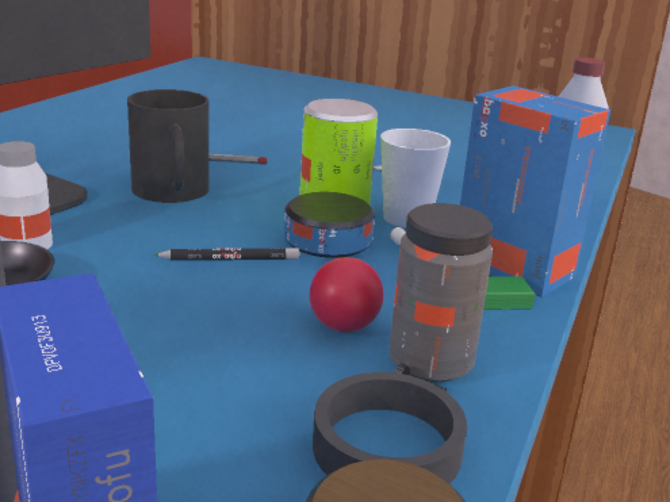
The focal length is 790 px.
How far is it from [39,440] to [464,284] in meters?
0.334

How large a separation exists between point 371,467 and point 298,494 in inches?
2.12

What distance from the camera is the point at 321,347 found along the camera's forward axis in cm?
58.6

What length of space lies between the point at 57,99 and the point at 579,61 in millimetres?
739

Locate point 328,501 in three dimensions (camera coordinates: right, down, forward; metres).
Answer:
(-0.003, 0.124, 0.393)

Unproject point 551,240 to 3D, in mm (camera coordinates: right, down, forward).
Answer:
(180, -9, 655)

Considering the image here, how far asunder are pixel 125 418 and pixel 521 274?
0.500m

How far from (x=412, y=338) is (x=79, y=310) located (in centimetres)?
29.6

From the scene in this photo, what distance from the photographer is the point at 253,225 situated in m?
0.780

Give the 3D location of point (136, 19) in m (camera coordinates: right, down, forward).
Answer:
(-0.225, -0.261, 0.892)

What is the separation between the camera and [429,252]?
51.3cm

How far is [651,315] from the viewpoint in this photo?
2.639 m

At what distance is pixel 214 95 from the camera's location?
1219mm

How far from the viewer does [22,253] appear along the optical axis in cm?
66.1

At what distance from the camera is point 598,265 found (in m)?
1.301

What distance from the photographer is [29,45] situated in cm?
78.7

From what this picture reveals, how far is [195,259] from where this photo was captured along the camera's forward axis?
0.698 m
